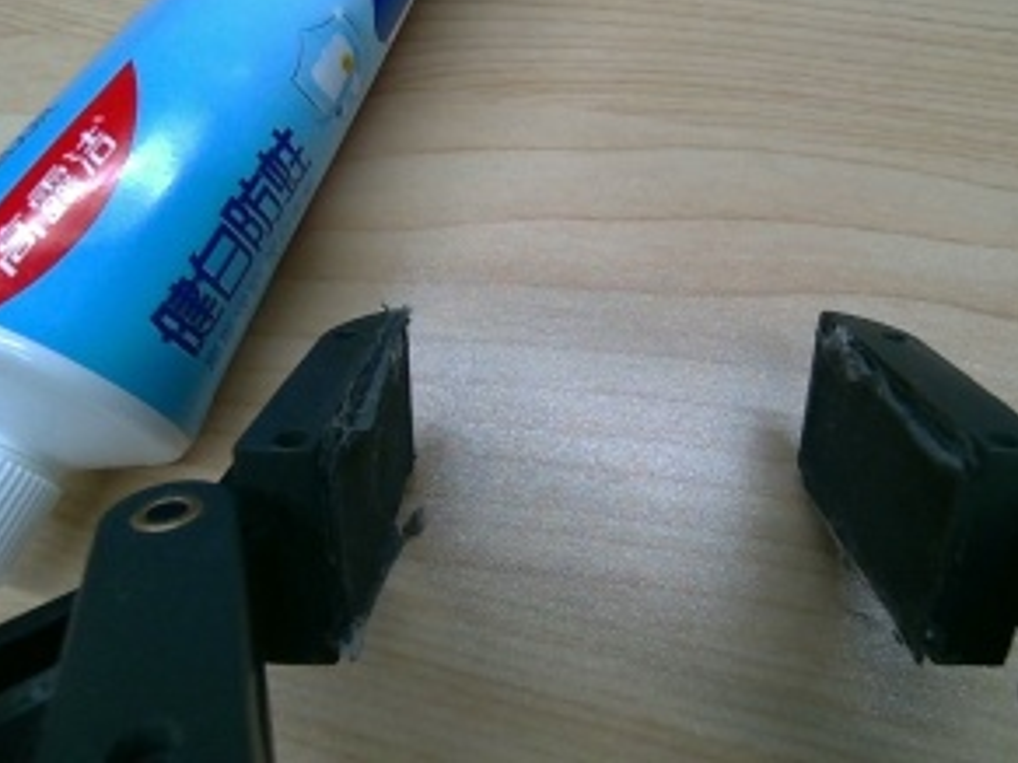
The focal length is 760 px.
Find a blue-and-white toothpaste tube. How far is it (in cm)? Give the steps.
Pixel: (57, 316)
Edges: (19, 136), (235, 345)
Size in pixels = √((235 - 19)² + (345 - 136)²) = 301 px
Real size ≈ 3.4 cm
Distance = focal length × real size / size in pixels = 760 × 3.4 / 301 = 8.6 cm
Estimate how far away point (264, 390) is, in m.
0.114
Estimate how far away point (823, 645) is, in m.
0.097
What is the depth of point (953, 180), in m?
0.133
